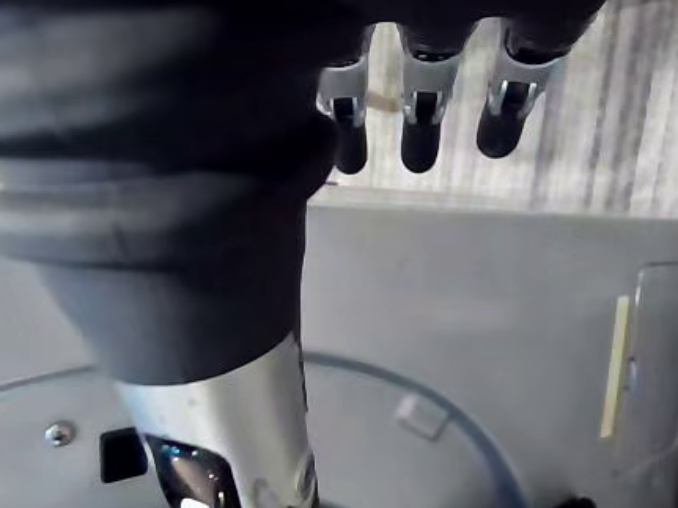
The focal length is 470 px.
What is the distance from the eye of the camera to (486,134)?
17.3 cm

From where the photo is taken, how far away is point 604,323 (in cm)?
27.5

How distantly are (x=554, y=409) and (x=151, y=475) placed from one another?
211 mm

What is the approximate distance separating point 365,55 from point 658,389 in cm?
33.0

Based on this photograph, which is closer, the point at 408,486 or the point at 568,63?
the point at 408,486

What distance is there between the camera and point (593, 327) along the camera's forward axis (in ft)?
0.884

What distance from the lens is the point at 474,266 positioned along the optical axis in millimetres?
216

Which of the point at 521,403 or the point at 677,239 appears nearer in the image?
the point at 521,403

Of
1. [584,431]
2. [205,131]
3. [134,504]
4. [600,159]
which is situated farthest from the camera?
[600,159]

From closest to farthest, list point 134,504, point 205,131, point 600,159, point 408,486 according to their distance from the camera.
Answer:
point 205,131
point 134,504
point 408,486
point 600,159

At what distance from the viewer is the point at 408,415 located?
20.4 cm

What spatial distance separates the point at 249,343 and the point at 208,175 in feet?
0.062

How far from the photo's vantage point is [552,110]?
48.7cm

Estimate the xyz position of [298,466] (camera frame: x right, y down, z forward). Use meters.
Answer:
(-0.005, 0.028, 0.061)

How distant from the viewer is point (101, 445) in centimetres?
14.9

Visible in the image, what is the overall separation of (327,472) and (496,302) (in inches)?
4.36

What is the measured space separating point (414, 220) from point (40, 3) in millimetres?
168

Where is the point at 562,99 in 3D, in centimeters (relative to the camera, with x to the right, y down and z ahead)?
(22.9, -15.7, 47.8)

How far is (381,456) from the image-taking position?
200 millimetres

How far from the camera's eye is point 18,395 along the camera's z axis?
0.132 m

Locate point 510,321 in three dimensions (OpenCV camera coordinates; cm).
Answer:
(8.7, 3.4, 23.2)

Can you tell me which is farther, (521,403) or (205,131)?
(521,403)
